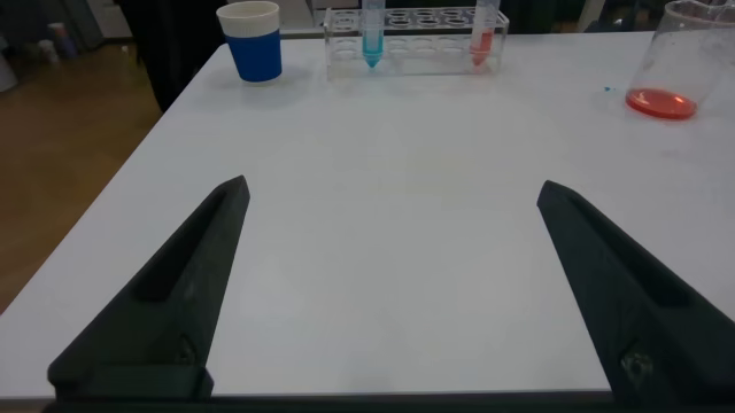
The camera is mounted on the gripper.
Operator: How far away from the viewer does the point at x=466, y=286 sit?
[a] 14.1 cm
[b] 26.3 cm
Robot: b
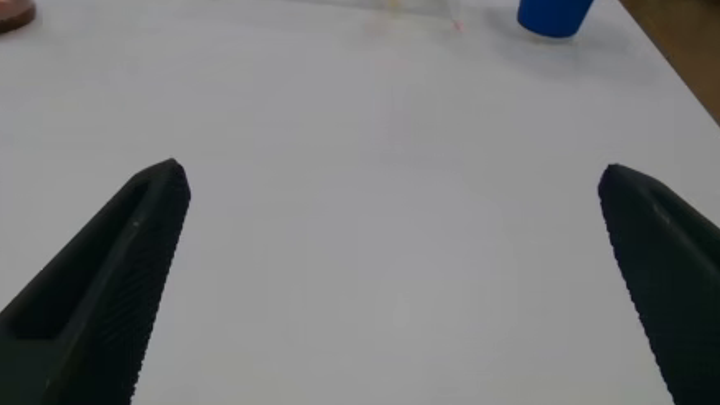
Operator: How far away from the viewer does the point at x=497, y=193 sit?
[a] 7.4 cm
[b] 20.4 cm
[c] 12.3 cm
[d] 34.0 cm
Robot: d
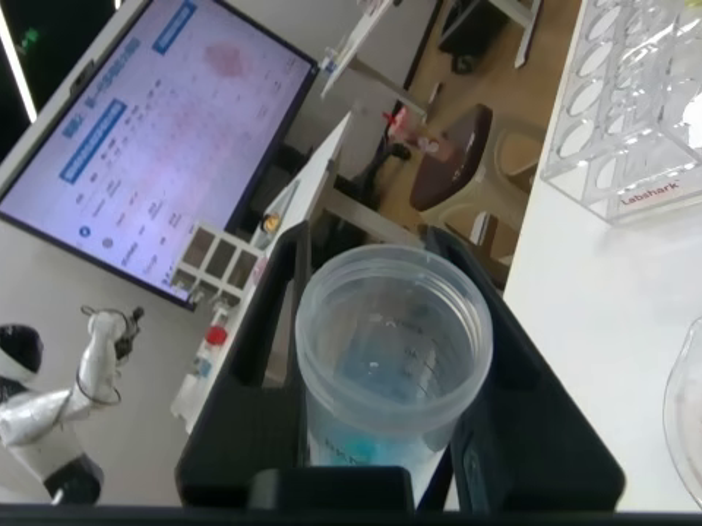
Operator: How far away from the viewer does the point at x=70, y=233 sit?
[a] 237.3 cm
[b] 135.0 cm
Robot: a
